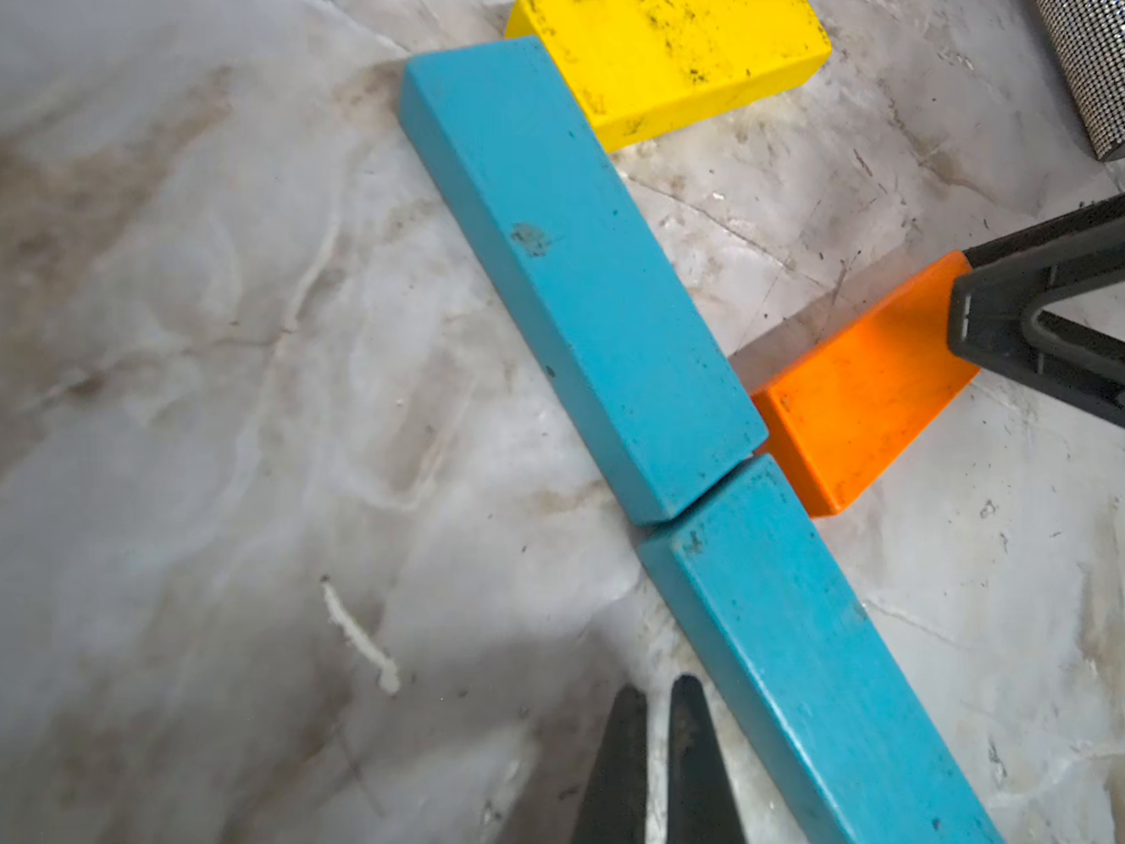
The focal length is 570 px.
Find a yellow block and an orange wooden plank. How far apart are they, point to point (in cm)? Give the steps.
Yellow block: at (667, 49), depth ≈ 12.4 cm
Orange wooden plank: at (853, 402), depth ≈ 12.2 cm
Gap in the image plane ≈ 8.3 cm
Depth gap = 12.4 − 12.2 = 0.2 cm
Straight-line distance = √(gap in the image plane² + depth gap²) = √(8.3² + 0.2²) = 8.3 cm
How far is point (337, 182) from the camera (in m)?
0.100
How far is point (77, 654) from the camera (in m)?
0.070
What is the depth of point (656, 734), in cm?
10.0
